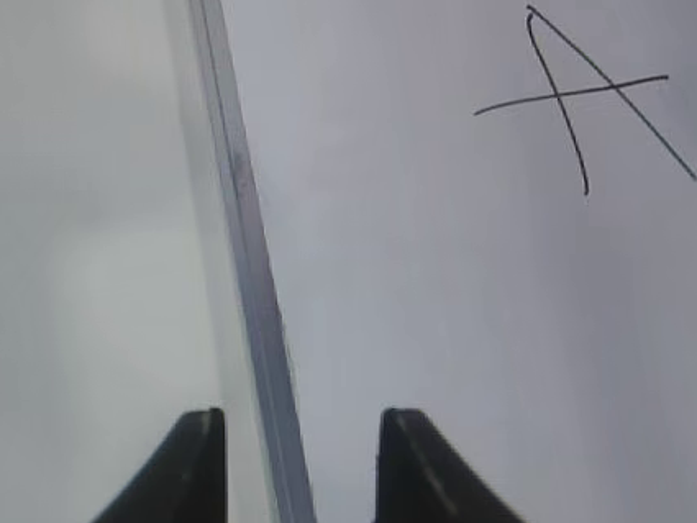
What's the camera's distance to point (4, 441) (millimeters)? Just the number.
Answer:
358
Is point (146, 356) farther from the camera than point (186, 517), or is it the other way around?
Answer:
point (146, 356)
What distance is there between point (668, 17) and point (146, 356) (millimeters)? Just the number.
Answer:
344
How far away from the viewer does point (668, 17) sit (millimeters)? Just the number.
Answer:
472
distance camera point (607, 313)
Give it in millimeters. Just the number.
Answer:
405
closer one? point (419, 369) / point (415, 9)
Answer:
point (419, 369)
